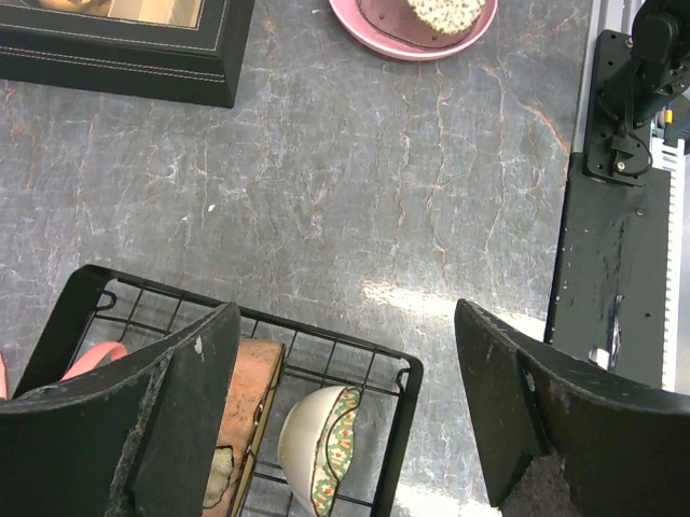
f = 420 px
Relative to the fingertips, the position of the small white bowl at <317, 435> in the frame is lower.
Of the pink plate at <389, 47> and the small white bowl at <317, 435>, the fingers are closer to the small white bowl.
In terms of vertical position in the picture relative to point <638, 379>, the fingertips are further up.
